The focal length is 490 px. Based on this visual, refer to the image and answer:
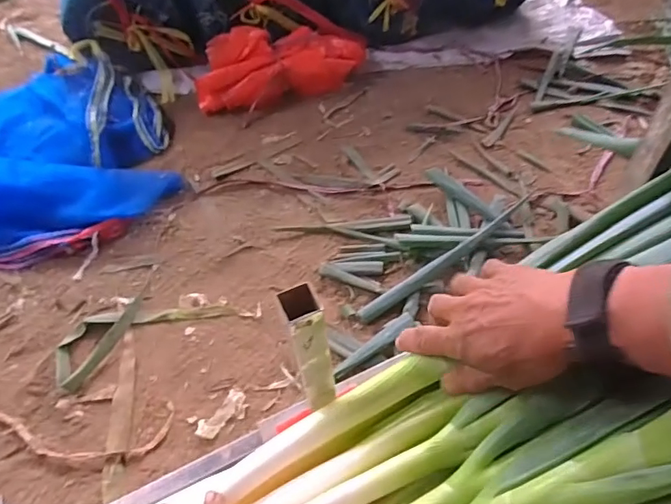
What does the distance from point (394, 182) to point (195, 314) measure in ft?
1.46

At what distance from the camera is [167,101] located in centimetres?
112.9

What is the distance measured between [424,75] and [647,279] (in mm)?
997

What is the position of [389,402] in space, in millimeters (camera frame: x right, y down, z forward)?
(43, 119, 386)

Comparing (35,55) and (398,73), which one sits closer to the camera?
(398,73)

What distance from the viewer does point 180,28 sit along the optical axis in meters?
1.14

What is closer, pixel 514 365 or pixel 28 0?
pixel 514 365

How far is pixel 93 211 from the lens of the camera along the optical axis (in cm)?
87.3

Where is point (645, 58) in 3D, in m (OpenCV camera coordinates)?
(0.715, -0.447, 1.121)

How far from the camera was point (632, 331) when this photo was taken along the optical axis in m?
0.25

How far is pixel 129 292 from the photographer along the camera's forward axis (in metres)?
0.82

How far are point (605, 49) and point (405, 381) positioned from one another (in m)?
1.13

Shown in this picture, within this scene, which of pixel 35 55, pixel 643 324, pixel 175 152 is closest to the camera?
pixel 643 324

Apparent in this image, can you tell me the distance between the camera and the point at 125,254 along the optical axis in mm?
867

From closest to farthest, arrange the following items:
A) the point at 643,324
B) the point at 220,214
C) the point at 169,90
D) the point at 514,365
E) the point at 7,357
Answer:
the point at 643,324 < the point at 514,365 < the point at 7,357 < the point at 220,214 < the point at 169,90

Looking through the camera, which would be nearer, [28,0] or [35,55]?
[35,55]

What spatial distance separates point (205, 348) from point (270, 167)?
40.1 cm

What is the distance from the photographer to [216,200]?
3.067 feet

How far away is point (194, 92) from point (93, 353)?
66.7 cm

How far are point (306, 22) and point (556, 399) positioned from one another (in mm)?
1013

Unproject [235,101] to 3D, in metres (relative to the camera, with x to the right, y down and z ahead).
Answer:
(-0.224, -0.334, 1.081)

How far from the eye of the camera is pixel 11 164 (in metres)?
0.96

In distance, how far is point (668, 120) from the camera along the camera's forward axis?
0.40 meters
